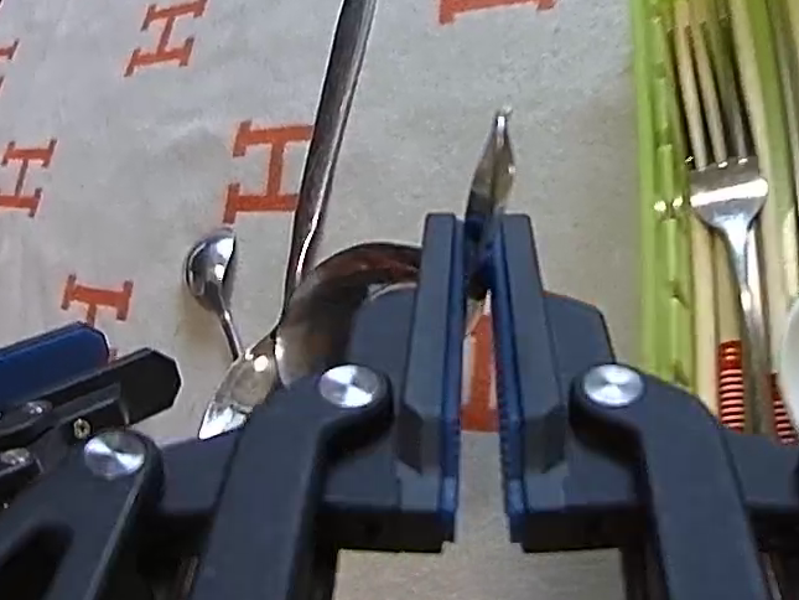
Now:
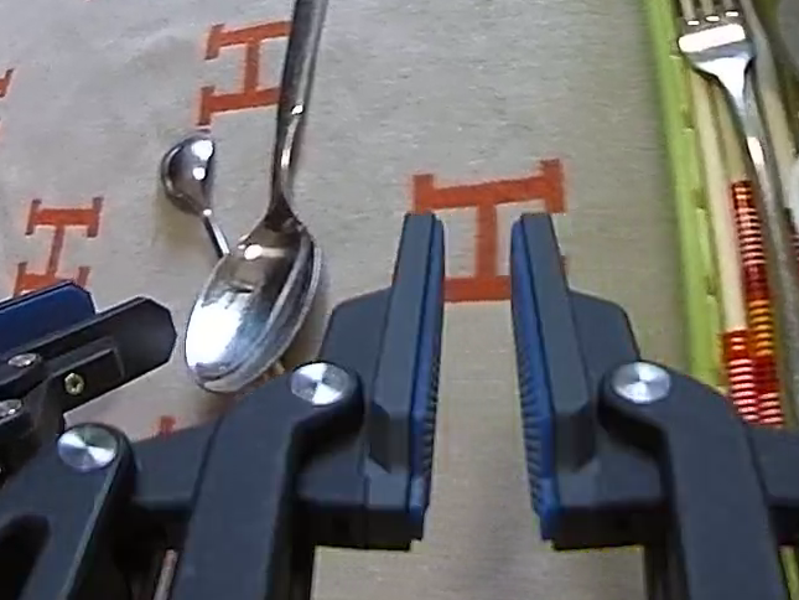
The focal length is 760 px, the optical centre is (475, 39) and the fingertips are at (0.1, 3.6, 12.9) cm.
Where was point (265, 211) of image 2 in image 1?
[277, 321]
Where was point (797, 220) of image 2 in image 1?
[781, 378]
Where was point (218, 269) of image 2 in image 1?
[230, 373]
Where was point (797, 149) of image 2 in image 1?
[792, 299]
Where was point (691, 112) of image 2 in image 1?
[687, 271]
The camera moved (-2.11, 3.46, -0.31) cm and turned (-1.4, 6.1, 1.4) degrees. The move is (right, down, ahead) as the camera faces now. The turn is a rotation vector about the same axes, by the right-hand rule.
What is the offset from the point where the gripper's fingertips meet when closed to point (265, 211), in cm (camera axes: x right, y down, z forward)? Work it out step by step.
In image 1: (277, 321)
Lens distortion: too large to triangulate
Depth by eye ≈ 23.7 cm
Right of the camera ≈ -6.8 cm
Down from the camera ≈ 5.6 cm
From the fingertips = (right, down, depth) - fingertips = (-6.8, 5.6, 23.7) - (0.1, 3.6, 12.9) = (-6.9, 2.0, 10.8) cm
If I closed now, would that point be between the fingertips? no
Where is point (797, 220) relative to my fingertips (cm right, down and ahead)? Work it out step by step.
In image 1: (781, 378)
Lens distortion: too large to triangulate
Depth by eye ≈ 16.3 cm
Right of the camera ≈ 7.5 cm
Down from the camera ≈ 4.2 cm
From the fingertips = (right, down, depth) - fingertips = (7.5, 4.2, 16.3) - (0.1, 3.6, 12.9) = (7.4, 0.6, 3.4) cm
If I closed now, would that point be between the fingertips? no
